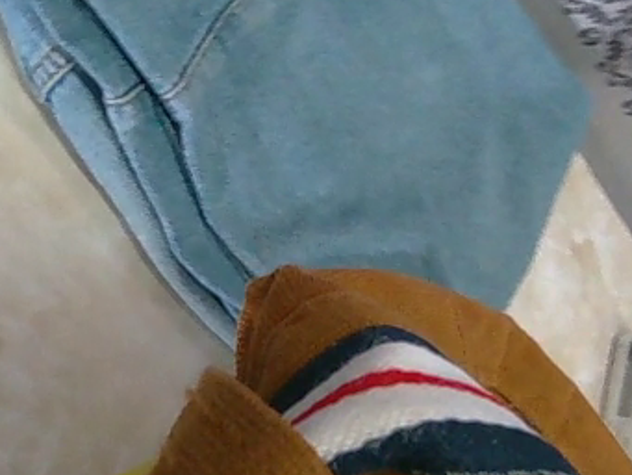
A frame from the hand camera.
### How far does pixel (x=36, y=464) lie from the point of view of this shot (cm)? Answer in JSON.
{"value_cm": 28.4}

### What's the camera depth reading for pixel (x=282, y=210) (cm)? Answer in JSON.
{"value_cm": 33.5}

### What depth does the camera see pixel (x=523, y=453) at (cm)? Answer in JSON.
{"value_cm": 7.5}

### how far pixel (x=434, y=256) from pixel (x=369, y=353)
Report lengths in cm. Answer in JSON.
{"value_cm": 29.6}

